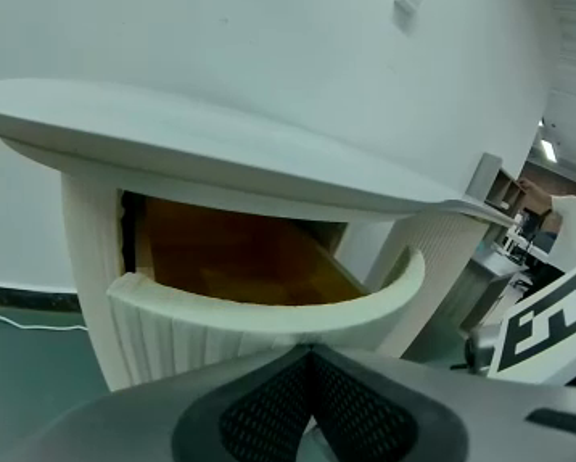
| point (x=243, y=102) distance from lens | 63.7 cm |
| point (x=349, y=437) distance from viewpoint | 7.7 cm |
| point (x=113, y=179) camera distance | 8.7 cm |
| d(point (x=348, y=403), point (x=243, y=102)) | 72.0 cm |
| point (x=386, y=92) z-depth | 77.9 cm |
